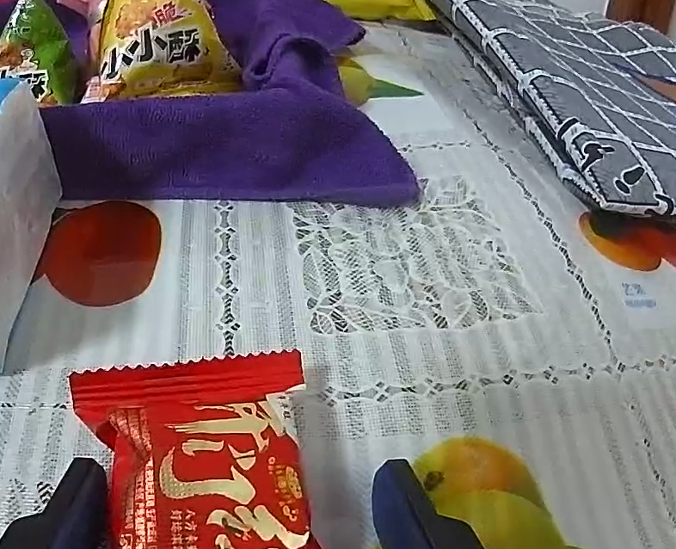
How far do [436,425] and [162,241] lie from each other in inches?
4.15

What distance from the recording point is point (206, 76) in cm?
20.0

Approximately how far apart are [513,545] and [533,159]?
0.18m

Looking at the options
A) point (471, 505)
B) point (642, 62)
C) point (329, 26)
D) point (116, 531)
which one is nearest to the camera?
point (116, 531)

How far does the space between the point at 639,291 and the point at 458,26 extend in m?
0.20

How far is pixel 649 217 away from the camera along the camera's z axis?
8.10 inches

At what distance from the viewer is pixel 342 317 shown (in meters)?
0.16

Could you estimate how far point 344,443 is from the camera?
127 millimetres

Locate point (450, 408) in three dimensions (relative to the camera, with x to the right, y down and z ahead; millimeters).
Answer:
(31, 35, 138)

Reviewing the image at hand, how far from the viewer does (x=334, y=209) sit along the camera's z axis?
193 millimetres

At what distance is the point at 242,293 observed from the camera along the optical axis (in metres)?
0.16

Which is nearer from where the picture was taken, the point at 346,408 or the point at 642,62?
the point at 346,408

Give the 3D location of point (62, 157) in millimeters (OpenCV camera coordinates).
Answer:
(-97, -45, 170)

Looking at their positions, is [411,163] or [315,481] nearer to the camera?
[315,481]

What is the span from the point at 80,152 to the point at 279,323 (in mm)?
96

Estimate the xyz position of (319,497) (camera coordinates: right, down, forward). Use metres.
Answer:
(-0.003, 0.052, 0.116)

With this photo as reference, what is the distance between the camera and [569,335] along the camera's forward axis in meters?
0.16

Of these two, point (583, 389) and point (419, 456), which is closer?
point (419, 456)

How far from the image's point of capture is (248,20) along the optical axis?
29.4 cm

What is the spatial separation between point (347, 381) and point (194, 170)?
0.09 m

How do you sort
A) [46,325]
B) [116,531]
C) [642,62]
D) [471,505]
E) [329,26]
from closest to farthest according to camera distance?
[116,531] → [471,505] → [46,325] → [329,26] → [642,62]

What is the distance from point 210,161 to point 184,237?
0.096 ft

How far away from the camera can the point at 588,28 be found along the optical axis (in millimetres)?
411
